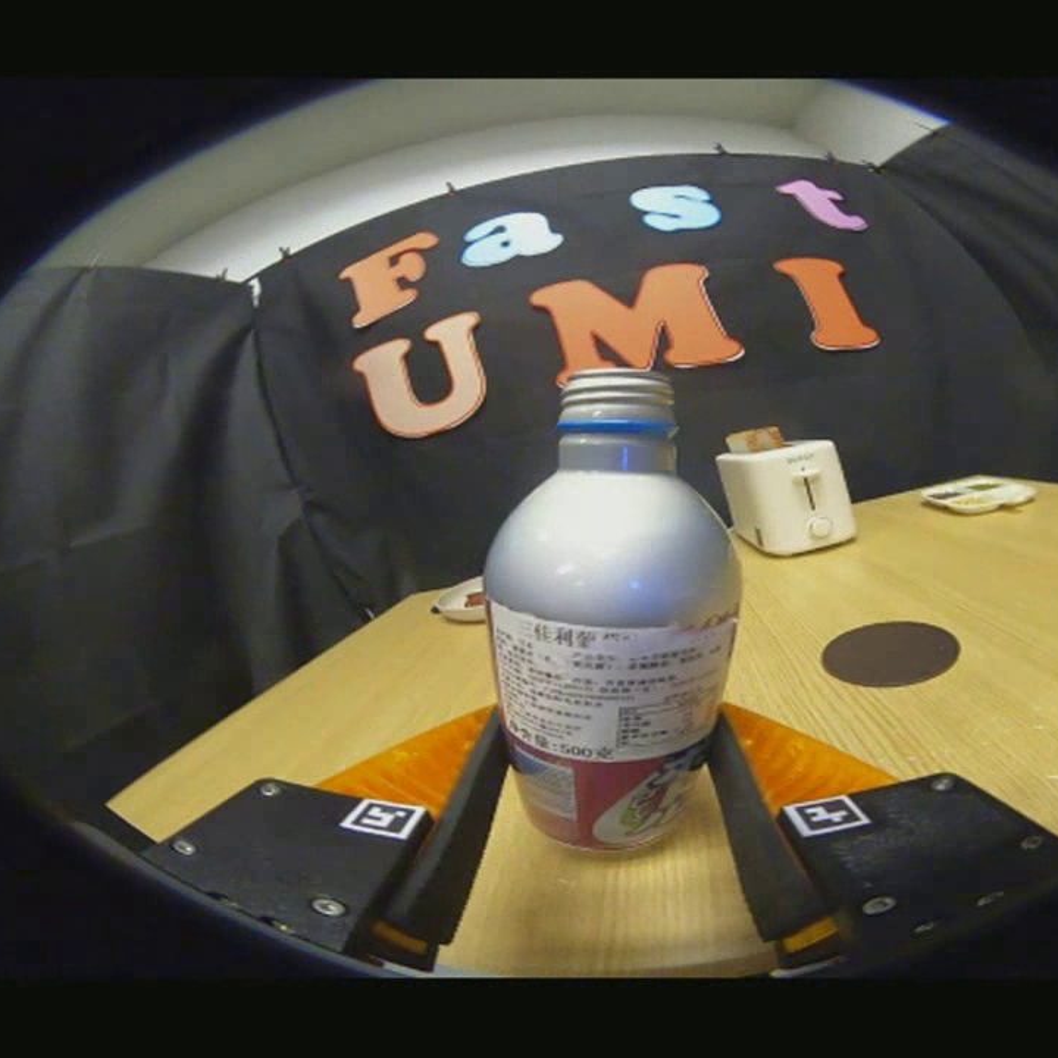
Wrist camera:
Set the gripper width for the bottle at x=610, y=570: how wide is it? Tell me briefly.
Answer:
About 2.3 inches, judging by the image.
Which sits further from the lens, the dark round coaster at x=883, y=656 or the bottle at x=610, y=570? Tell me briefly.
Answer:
My answer is the dark round coaster.
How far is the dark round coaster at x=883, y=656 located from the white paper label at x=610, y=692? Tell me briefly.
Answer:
~10.5 inches
